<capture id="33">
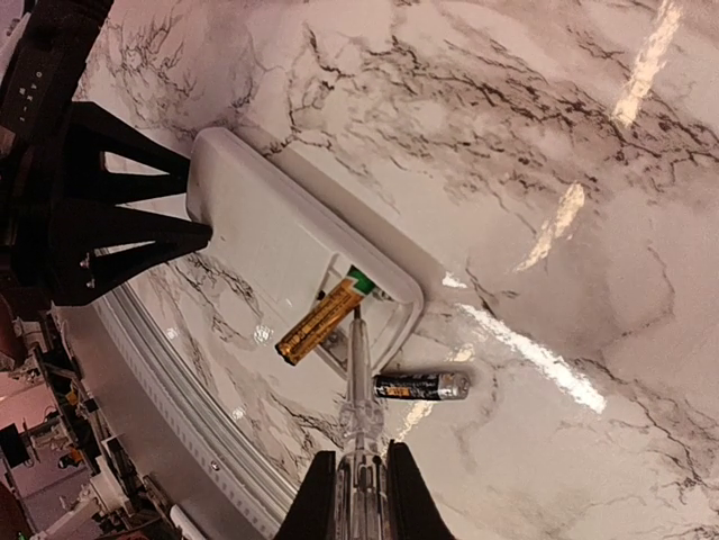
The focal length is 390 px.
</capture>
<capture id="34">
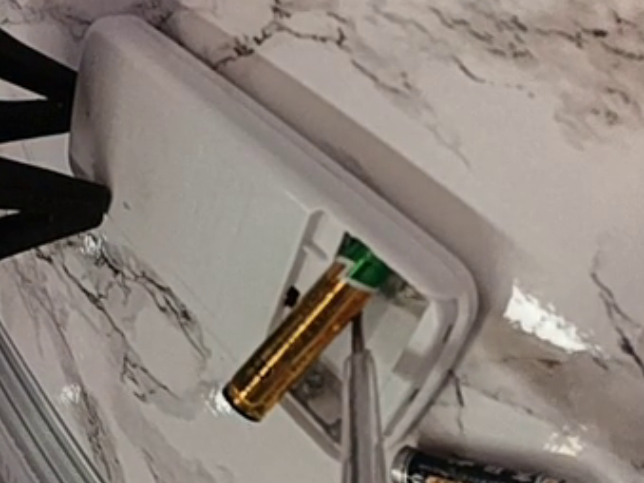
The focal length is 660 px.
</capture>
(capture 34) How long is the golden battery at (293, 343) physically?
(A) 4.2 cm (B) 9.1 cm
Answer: (A)
